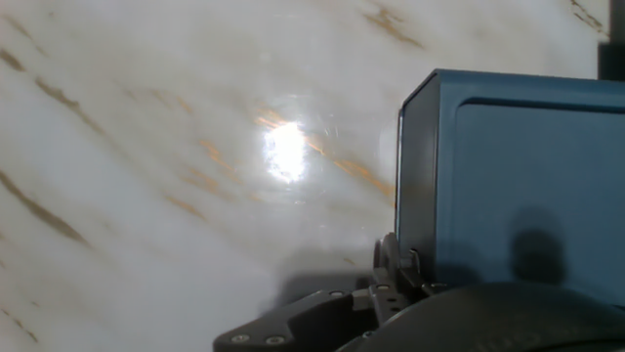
Query: Can you tell how far the surface at 315,79 is from the camera?
Result: 0.28 m.
Query: Give an estimate of the distance between the surface at 62,174 and the surface at 570,152.
Result: 0.28 m.
Query: i need the depth for the surface at 570,152
Result: 0.21 m.
Query: How far away does the surface at 380,158 sit from the point where this was shot?
Result: 0.28 m.
Query: distance camera the surface at 62,174
Result: 0.27 m.
